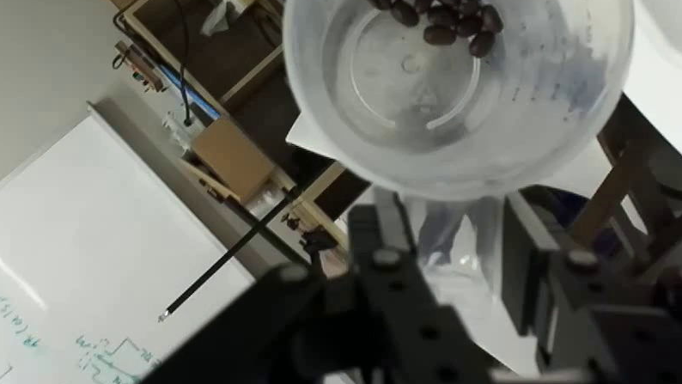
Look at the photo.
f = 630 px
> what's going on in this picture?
a tilted wrist-camera view shows a dark gripper by a translucent plastic cup with some dark brown beans in it, with a whiteboard and cluttered wooden shelves in the background.
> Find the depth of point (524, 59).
Looks like 0.6 feet.
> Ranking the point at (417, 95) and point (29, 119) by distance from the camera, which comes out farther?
My answer is point (29, 119).
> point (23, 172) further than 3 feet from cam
Yes
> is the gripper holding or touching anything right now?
it looks like it may be holding the translucent plastic cup, but the contact isn't clear from this angle.
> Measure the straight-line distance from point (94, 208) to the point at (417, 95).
That's roughly 7.8 feet.
